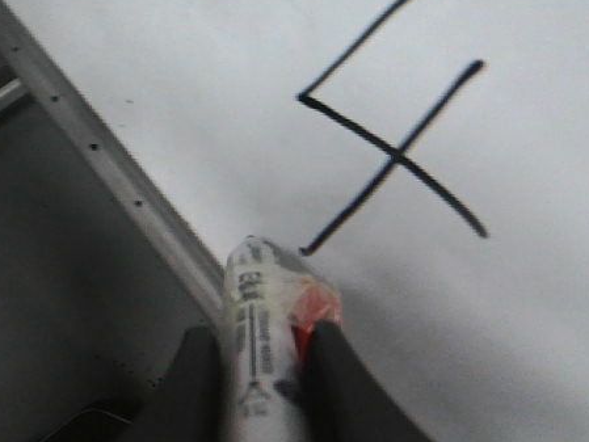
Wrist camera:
Nearer to camera: the marker pen at pixel (260, 358), or pixel (30, 404)?
Answer: The marker pen at pixel (260, 358)
How big is the depth gap between pixel (242, 68) and pixel (462, 45)? I need it in centimeters.
Answer: 4.4cm
Say which is nearer to the lens: pixel (38, 100) or pixel (194, 134).
Answer: Pixel (194, 134)
How far back from the lens is pixel (421, 189)? I need it in centimeters.
Answer: 18.4cm
